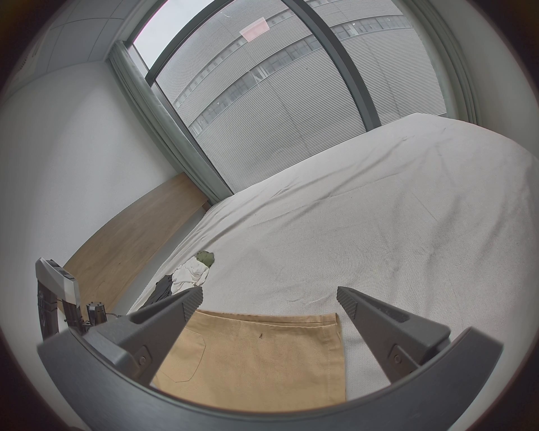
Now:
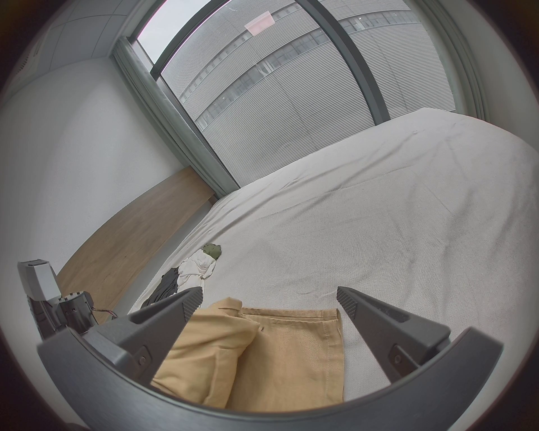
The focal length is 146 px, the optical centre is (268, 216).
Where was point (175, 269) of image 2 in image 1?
[169, 277]
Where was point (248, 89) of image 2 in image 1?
[241, 97]
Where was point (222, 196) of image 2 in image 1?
[216, 203]
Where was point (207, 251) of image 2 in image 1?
[200, 258]
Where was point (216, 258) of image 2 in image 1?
[209, 266]
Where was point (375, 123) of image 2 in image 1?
[366, 129]
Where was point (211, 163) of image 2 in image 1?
[205, 170]
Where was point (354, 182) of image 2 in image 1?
[343, 190]
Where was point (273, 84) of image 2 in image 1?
[266, 92]
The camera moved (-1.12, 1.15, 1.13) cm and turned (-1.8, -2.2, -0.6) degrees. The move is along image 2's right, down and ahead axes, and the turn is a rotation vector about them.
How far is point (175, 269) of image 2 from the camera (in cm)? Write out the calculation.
In image 1: (169, 277)
Lens distortion: too large to triangulate
Estimated depth ≈ 56.7 cm
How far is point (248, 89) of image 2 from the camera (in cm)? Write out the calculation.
In image 1: (241, 97)
Lens distortion: too large to triangulate
Estimated depth ≈ 91.1 cm
